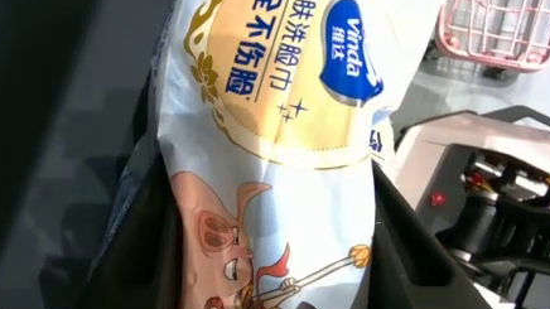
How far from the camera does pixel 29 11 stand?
0.23 meters

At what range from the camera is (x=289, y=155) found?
8.7 centimetres

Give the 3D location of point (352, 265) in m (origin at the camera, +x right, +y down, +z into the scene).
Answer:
(0.016, 0.023, 0.087)

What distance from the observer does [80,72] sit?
0.23 metres

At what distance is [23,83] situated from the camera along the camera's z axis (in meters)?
0.22

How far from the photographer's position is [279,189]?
0.282ft

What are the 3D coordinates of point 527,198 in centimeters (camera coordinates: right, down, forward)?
(39.3, 7.1, 68.5)

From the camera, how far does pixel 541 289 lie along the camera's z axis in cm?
62.7

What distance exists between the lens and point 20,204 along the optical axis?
0.21 metres

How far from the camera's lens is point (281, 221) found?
0.281ft

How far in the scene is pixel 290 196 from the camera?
86 mm

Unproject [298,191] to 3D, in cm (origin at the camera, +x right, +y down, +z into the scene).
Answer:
(0.5, 0.8, 8.7)
